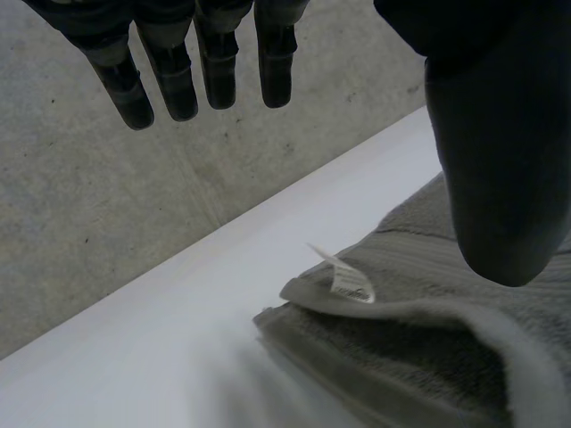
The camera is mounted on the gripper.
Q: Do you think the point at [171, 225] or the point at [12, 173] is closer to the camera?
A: point at [12, 173]
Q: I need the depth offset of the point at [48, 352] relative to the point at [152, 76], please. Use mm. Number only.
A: -125
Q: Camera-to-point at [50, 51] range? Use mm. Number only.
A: 542
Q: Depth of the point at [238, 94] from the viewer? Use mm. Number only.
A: 689
